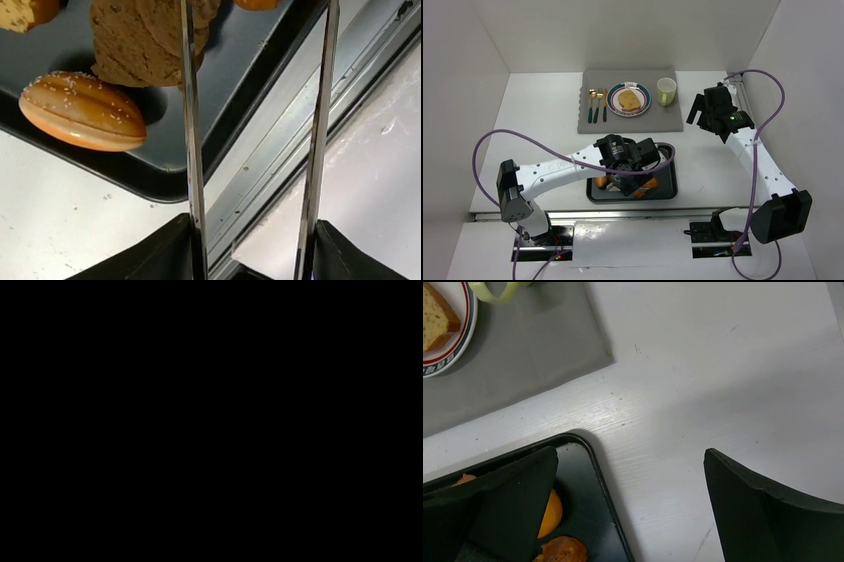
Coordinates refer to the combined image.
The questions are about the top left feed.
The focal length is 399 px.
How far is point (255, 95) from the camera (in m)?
0.271
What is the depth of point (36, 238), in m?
0.392
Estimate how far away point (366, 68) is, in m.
0.278
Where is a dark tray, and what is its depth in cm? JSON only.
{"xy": [162, 184], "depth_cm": 32.8}
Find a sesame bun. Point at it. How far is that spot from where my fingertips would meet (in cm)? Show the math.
Where the fingertips would meet: at (251, 224), depth ≈ 14.9 cm
Sesame bun: at (81, 112), depth ≈ 25.3 cm
Ahead = object depth − fingertip depth = 25.3 − 14.9 = 10.4 cm
Right of the fingertips ≈ -11.4 cm
Down from the fingertips ≈ -6.0 cm
Total distance = √(ahead² + right² + down²) = √(10.4² + (-11.4)² + (-6.0)²) = 16.6 cm
